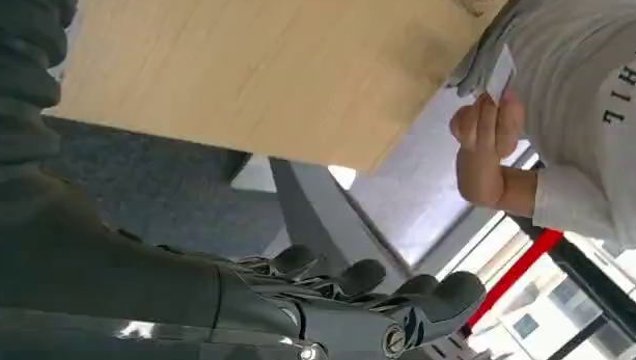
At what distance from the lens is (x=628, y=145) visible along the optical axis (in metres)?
0.645

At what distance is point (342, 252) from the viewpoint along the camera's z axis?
4.489 ft

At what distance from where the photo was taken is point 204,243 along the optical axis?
6.422 feet

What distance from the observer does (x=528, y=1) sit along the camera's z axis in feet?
2.779

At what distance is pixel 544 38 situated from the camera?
0.797 m

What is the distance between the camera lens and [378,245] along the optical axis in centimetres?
161.6
